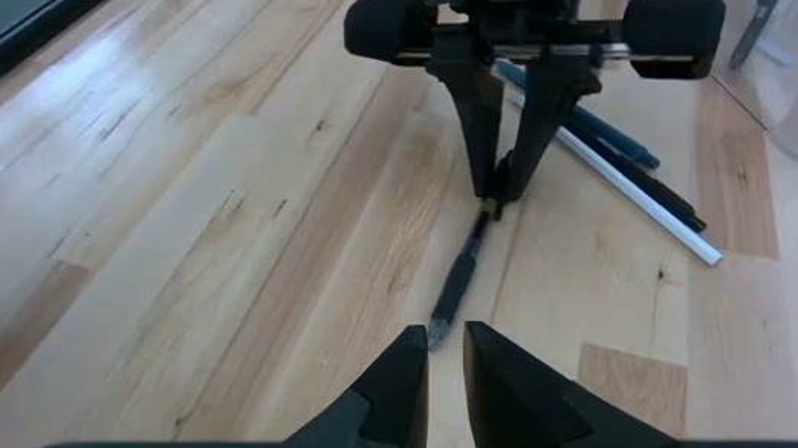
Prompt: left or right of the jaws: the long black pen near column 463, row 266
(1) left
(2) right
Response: 2

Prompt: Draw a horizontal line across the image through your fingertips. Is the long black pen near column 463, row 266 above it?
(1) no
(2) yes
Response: 2

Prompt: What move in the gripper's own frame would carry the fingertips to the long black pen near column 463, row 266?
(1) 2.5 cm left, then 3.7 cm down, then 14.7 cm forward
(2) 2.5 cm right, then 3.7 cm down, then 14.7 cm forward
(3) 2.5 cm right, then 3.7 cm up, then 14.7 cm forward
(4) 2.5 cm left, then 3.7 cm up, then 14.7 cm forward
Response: 2

